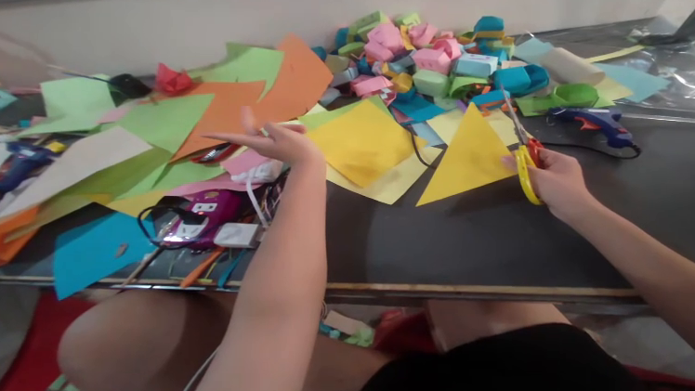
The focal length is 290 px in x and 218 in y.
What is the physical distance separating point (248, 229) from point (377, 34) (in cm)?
47.6

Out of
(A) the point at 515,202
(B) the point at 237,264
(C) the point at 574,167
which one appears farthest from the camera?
(B) the point at 237,264

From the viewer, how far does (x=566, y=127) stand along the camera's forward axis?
40.1 cm

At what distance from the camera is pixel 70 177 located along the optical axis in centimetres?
58.5

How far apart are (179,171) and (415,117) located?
16.31 inches

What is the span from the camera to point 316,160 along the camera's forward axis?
0.401m

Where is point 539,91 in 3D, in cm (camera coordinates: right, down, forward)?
(34.2, -24.4, 44.8)

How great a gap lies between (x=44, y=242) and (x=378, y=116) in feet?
1.849

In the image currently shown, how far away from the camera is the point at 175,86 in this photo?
0.678 m

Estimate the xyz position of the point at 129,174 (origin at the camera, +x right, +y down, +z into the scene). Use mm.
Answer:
(-356, -55, 561)

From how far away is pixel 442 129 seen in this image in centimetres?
45.9

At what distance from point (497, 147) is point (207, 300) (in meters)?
0.464

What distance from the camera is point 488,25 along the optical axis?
46.0 cm

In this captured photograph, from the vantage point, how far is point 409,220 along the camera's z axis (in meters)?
0.389

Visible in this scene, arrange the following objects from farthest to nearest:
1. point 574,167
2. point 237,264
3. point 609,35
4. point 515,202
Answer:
point 609,35 → point 237,264 → point 515,202 → point 574,167

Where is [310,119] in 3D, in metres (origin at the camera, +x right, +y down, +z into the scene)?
(-0.060, -0.170, 0.486)

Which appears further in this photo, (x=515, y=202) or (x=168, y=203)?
(x=168, y=203)

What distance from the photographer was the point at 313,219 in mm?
382

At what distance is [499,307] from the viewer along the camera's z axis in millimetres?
411

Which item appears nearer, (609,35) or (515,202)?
(515,202)

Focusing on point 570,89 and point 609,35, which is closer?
point 570,89

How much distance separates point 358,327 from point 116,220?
79.8 centimetres

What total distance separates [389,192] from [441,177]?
0.083m
